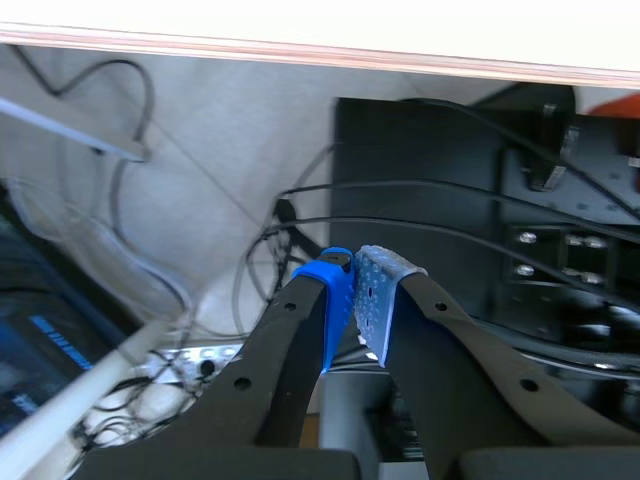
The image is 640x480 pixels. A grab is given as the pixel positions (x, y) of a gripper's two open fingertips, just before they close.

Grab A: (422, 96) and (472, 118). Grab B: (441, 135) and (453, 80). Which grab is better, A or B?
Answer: B

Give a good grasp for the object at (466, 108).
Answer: [[456, 126], [465, 92]]

